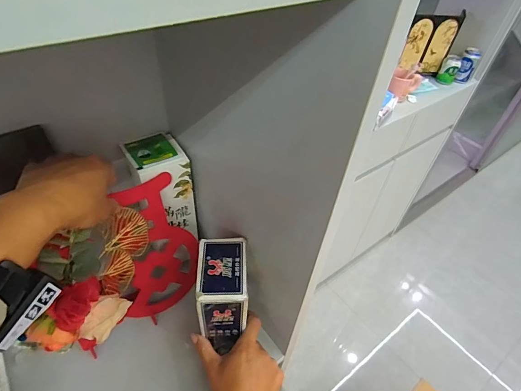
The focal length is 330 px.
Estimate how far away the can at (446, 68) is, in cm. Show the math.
Edge pixels: (455, 55), (442, 84)
Real span ≈ 11.9 cm
Apparent span = √((455 - 442)² + (84 - 55)²) = 32 px
Distance = focal length × real span / apparent span = 330 × 11.9 / 32 = 122.7 cm
